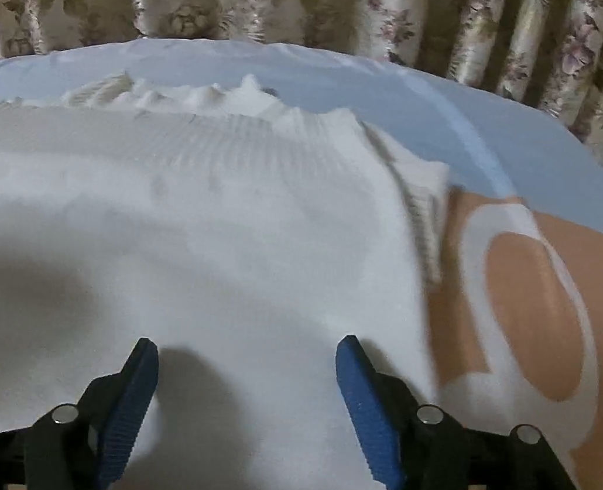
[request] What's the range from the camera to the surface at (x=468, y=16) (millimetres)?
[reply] 441 millimetres
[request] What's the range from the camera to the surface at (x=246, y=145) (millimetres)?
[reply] 211 millimetres
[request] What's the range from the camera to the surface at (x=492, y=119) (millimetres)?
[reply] 319 millimetres
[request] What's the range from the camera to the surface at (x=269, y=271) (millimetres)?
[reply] 143 millimetres
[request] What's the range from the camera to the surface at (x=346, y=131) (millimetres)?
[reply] 231 millimetres
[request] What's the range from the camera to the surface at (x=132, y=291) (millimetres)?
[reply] 131 millimetres
